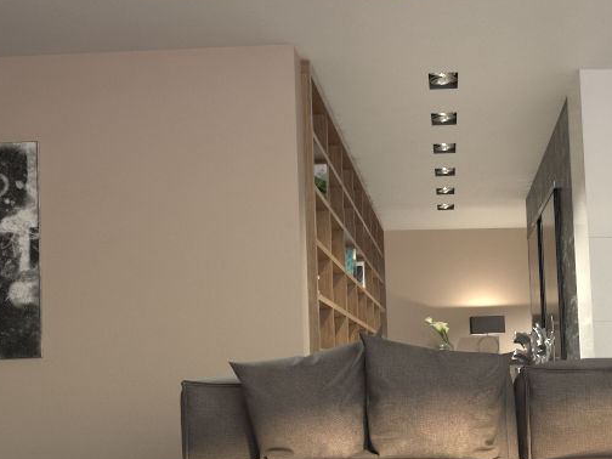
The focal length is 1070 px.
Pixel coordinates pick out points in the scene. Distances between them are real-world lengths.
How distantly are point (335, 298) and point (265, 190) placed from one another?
2196 millimetres

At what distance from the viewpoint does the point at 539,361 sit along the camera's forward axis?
394 centimetres

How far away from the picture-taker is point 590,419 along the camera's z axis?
10.3 ft

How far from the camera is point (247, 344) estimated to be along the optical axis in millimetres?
5760

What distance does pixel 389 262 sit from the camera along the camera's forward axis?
12962 mm

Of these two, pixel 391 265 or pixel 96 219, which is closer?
pixel 96 219

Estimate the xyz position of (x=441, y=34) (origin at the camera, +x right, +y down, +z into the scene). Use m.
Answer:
(0.73, -1.05, 5.79)

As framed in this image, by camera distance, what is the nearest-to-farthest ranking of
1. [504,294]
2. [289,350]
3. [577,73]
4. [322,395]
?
[322,395] < [289,350] < [577,73] < [504,294]

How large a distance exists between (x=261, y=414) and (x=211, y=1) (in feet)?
8.95

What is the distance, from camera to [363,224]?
9.88m

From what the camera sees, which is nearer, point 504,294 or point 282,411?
point 282,411

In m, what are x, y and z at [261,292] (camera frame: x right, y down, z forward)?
(-0.23, 0.34, 5.79)

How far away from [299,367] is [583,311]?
3821 mm

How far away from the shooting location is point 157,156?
5971 millimetres

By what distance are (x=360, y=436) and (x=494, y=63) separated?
3723 millimetres

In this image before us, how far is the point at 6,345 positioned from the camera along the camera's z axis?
591 cm

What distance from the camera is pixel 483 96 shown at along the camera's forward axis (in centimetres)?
703

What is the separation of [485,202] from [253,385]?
8.23 m

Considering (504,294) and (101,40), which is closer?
(101,40)

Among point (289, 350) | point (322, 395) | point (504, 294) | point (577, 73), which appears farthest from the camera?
point (504, 294)

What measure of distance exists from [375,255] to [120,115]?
5.91 meters

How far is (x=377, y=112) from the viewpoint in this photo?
24.3 ft

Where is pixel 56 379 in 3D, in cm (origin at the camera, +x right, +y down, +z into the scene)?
(-132, 81, 588)
